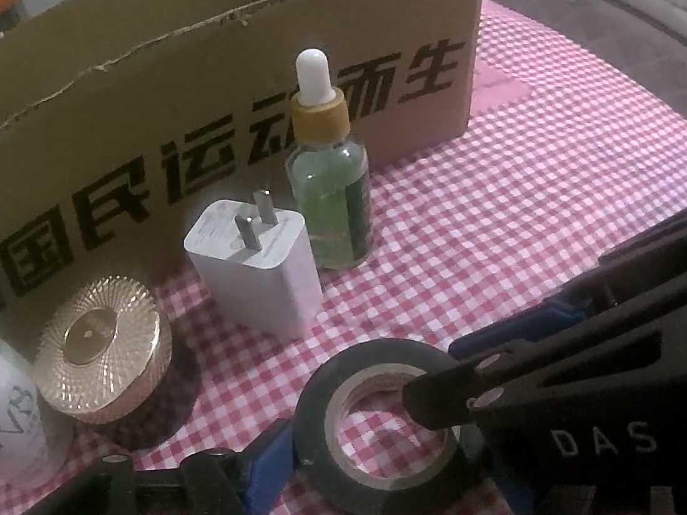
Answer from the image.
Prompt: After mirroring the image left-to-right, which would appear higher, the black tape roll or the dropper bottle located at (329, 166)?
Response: the dropper bottle

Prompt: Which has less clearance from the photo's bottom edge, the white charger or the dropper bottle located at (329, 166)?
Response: the white charger

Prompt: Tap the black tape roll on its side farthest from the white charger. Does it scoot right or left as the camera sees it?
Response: left

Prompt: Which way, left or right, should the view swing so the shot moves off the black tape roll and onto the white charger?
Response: left

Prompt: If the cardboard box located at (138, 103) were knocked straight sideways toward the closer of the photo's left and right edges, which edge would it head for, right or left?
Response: left

